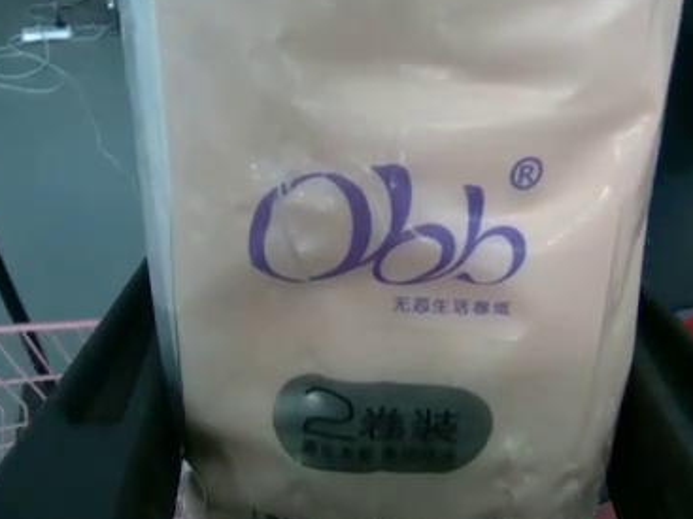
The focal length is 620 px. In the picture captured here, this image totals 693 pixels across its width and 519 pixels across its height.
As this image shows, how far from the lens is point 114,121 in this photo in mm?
2029

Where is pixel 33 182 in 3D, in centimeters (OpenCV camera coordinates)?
(-90.6, -22.3, 179.8)

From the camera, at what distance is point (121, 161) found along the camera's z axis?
190.7cm

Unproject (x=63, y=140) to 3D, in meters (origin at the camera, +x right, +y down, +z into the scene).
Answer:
(-0.879, -0.368, 1.933)

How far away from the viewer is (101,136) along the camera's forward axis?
1970mm

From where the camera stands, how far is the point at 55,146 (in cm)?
191.5

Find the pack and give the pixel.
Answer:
[393,197]

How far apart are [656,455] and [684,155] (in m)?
0.60

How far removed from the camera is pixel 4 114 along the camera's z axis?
1.98 m

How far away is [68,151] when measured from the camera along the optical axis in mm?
1903

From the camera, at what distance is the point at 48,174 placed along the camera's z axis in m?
1.83

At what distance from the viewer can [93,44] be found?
7.526 ft
